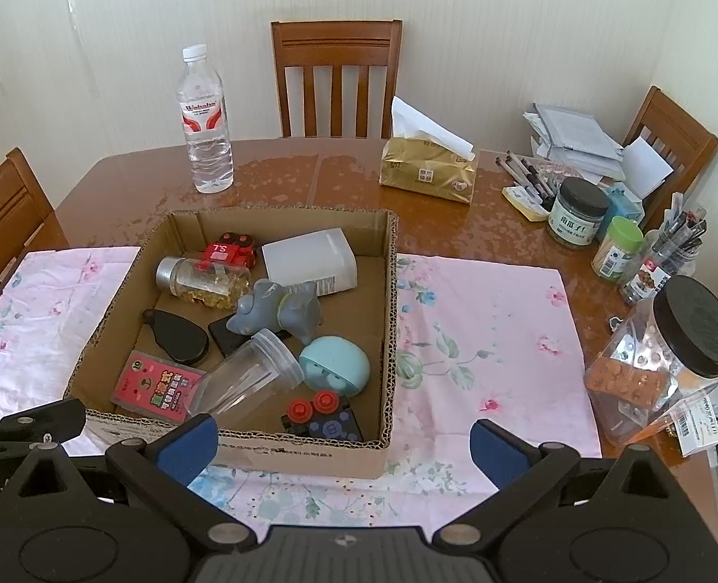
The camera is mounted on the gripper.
<question>how far is the surface at (22, 341) from the surface at (332, 323) in real life</question>
<answer>Roughly 386 mm</answer>
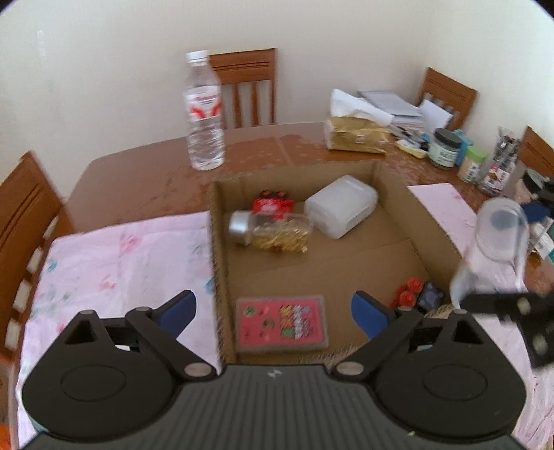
<question>how far is the surface at (370, 96) from the surface at (84, 178) in real life</question>
<answer>Roughly 1281 mm</answer>
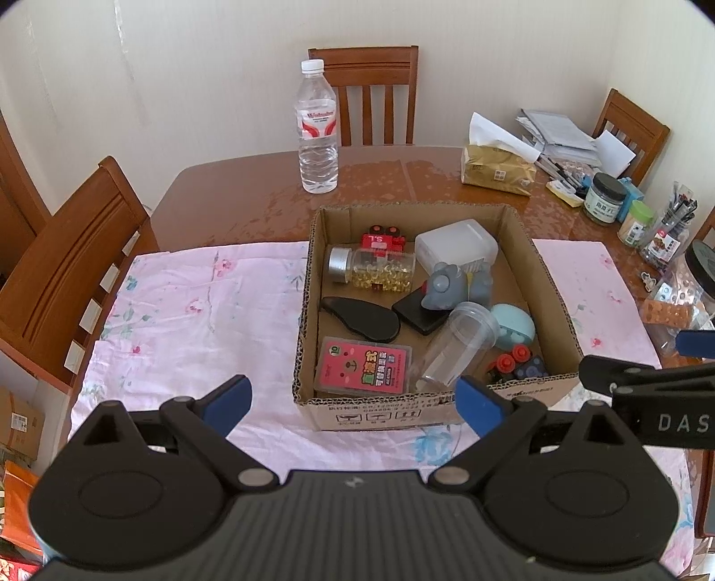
<question>how far is the surface at (464, 257) from the surface at (268, 309) in real life</question>
<answer>Roughly 230 mm</answer>
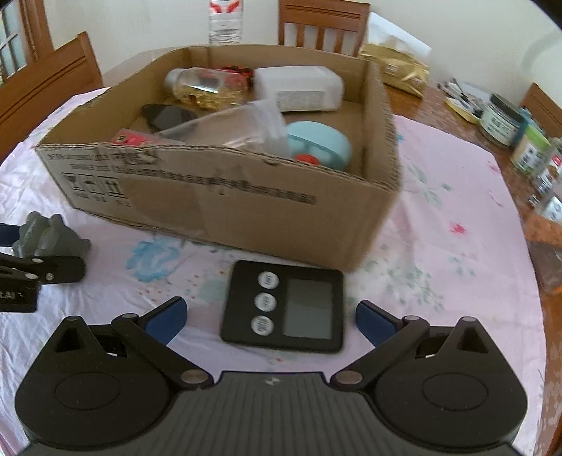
<question>how far is the surface at (264, 42) from the surface at (81, 98) in real life</question>
<answer>Roughly 953 mm</answer>
